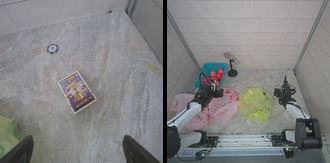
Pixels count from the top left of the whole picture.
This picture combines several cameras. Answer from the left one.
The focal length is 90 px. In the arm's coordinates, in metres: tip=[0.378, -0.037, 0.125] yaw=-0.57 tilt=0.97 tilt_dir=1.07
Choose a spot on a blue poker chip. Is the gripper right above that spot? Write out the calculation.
Blue poker chip: pixel (52, 49)
Where the gripper would land: (83, 139)
Error right in the picture ≈ -0.099 m
Error up in the picture ≈ 0.249 m
Picture right, in the arm's axes = (cos(yaw), sin(yaw)) = (cos(-0.57), sin(-0.57)) = (0.842, -0.540)
Picture up, in the arm's axes = (-sin(yaw), cos(yaw)) = (0.540, 0.842)
Move = error right × picture right + error up × picture up = -0.099 × (0.842, -0.540) + 0.249 × (0.540, 0.842) = (0.051, 0.263) m
New position = tip + move = (0.378, -0.037) + (0.051, 0.263) = (0.429, 0.226) m
Length of the move = √(0.051² + 0.263²) = 0.268 m
Lined up (within 0.02 m)? 0.268 ≥ 0.02, so no
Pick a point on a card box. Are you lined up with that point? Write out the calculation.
Card box: pixel (77, 92)
Where the gripper would land: (83, 139)
Error right in the picture ≈ -0.012 m
Error up in the picture ≈ 0.091 m
Picture right, in the arm's axes = (cos(yaw), sin(yaw)) = (cos(-0.57), sin(-0.57)) = (0.842, -0.540)
Picture up, in the arm's axes = (-sin(yaw), cos(yaw)) = (0.540, 0.842)
Move = error right × picture right + error up × picture up = -0.012 × (0.842, -0.540) + 0.091 × (0.540, 0.842) = (0.039, 0.083) m
New position = tip + move = (0.378, -0.037) + (0.039, 0.083) = (0.417, 0.046) m
Length of the move = √(0.039² + 0.083²) = 0.092 m
Lined up (within 0.02 m)? 0.092 ≥ 0.02, so no
